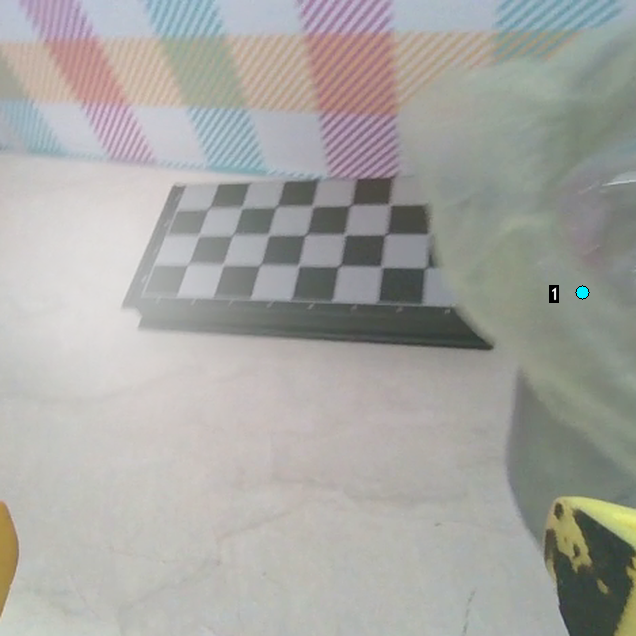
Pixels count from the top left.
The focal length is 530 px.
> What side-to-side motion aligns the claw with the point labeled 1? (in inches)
Right 3.6 in.
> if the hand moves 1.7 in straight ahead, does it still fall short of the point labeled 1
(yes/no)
Yes.
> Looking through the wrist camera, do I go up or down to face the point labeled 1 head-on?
Up.
